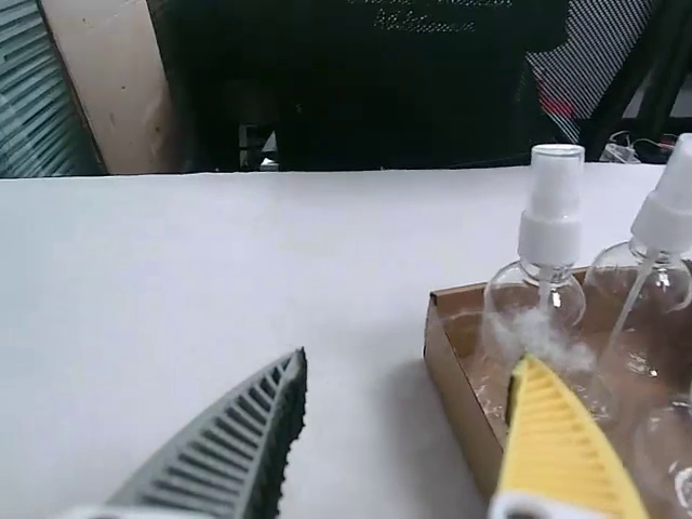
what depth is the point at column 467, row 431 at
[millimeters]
The point at column 467, row 431 sits about 227 mm away.

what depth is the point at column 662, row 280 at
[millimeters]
The point at column 662, row 280 sits about 204 mm away.

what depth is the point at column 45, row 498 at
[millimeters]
The point at column 45, row 498 sits about 227 mm away.

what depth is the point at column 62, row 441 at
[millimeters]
The point at column 62, row 441 sits about 249 mm away.

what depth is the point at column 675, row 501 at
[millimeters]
The point at column 675, row 501 sits about 221 mm away.

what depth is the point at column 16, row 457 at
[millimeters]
The point at column 16, row 457 sits about 243 mm away.

